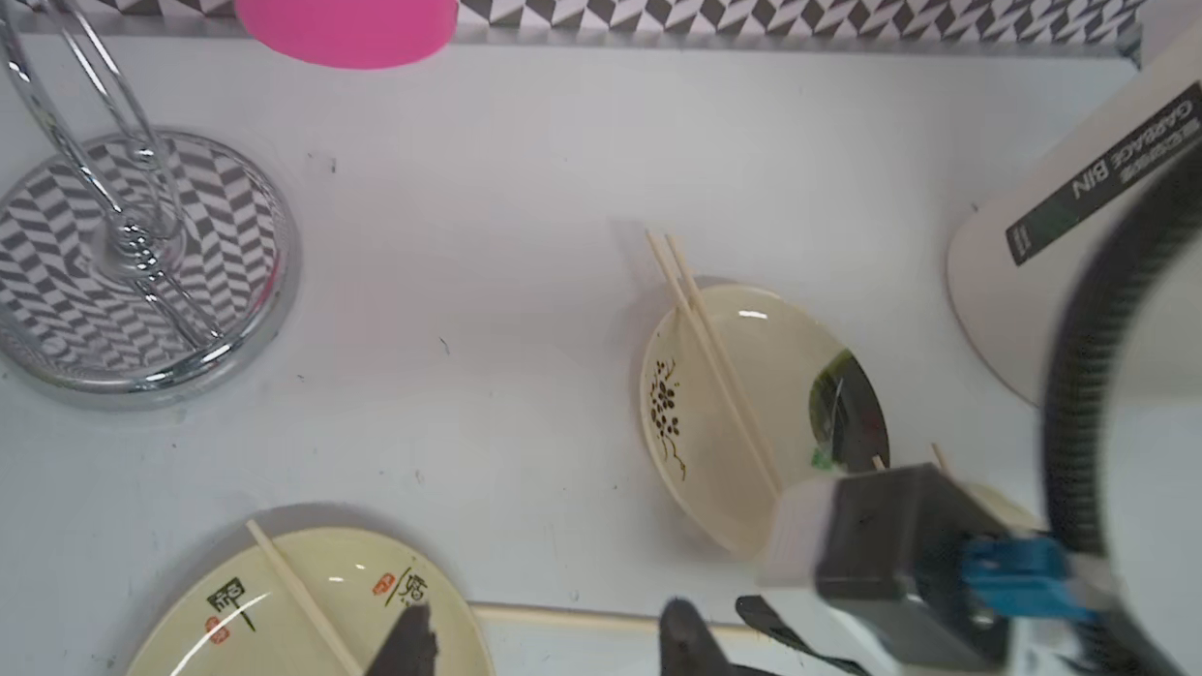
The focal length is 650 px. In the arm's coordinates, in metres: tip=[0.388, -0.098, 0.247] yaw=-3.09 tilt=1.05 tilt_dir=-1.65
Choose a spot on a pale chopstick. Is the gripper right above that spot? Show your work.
Pale chopstick: at (701, 322)
Where the gripper would land: (403, 672)
Gap right in the picture ~ 0.168 m
Gap up in the picture ~ 0.177 m
Picture right, in the arm's axes = (cos(yaw), sin(yaw)) = (cos(-3.09), sin(-3.09)) = (-0.999, -0.052)
Picture up, in the arm's axes = (-sin(yaw), cos(yaw)) = (0.052, -0.999)
Move = gap right * picture right + gap up * picture up = 0.168 * (-0.999, -0.052) + 0.177 * (0.052, -0.999) = (-0.159, -0.186) m
Target = tip + move = (0.388, -0.098) + (-0.159, -0.186) = (0.229, -0.284) m
Length of the move = sqrt((-0.159)**2 + (-0.186)**2) = 0.245 m
Lined up (within 0.02 m)? 0.245 >= 0.02, so no
